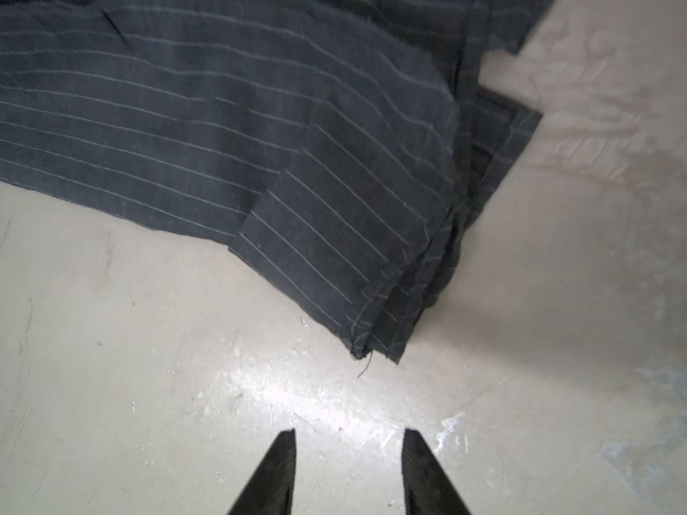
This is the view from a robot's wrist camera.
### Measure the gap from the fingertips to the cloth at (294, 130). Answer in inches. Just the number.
5.1

